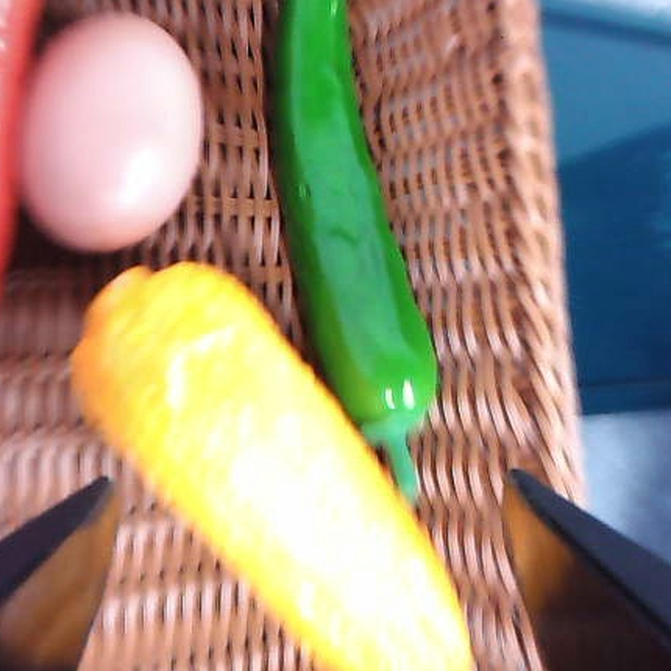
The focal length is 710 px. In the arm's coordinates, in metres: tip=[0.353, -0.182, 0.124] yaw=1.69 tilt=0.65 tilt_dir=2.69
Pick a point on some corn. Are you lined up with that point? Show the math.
Corn: at (270, 472)
Going straight down, the gripper lands at: (251, 483)
Error right in the image ≈ 0.004 m
Error up in the image ≈ 0.003 m
Image right, in the arm's axes = (cos(yaw), sin(yaw)) = (cos(1.69), sin(1.69)) = (-0.119, 0.993)
Image up, in the arm's axes = (-sin(yaw), cos(yaw)) = (-0.993, -0.119)
Move = error right × image right + error up × image up = 0.004 × (-0.119, 0.993) + 0.003 × (-0.993, -0.119) = (-0.003, 0.004) m
Goal = tip + move = (0.353, -0.182) + (-0.003, 0.004) = (0.350, -0.178) m
Distance to move = √((-0.003)² + 0.004²) = 0.005 m
Lined up (within 0.02 m)? 0.005 < 0.02, so yes
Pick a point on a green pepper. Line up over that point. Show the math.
Green pepper: at (350, 245)
Going straight down, the gripper lands at: (251, 483)
Error right in the image ≈ 0.032 m
Error up in the image ≈ 0.062 m
Image right, in the arm's axes = (cos(yaw), sin(yaw)) = (cos(1.69), sin(1.69)) = (-0.119, 0.993)
Image up, in the arm's axes = (-sin(yaw), cos(yaw)) = (-0.993, -0.119)
Move = error right × image right + error up × image up = 0.032 × (-0.119, 0.993) + 0.062 × (-0.993, -0.119) = (-0.065, 0.024) m
Goal = tip + move = (0.353, -0.182) + (-0.065, 0.024) = (0.288, -0.158) m
Distance to move = √((-0.065)² + 0.024²) = 0.069 m
Already lined up (within 0.02 m)? 0.069 ≥ 0.02, so no
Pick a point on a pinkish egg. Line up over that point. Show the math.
Pinkish egg: at (110, 128)
Going straight down, the gripper lands at: (251, 483)
Error right in the image ≈ -0.034 m
Error up in the image ≈ 0.080 m
Image right, in the arm's axes = (cos(yaw), sin(yaw)) = (cos(1.69), sin(1.69)) = (-0.119, 0.993)
Image up, in the arm's axes = (-sin(yaw), cos(yaw)) = (-0.993, -0.119)
Move = error right × image right + error up × image up = -0.034 × (-0.119, 0.993) + 0.080 × (-0.993, -0.119) = (-0.075, -0.043) m
Goal = tip + move = (0.353, -0.182) + (-0.075, -0.043) = (0.278, -0.225) m
Distance to move = √((-0.075)² + (-0.043)²) = 0.086 m
Already lined up (within 0.02 m)? 0.086 ≥ 0.02, so no
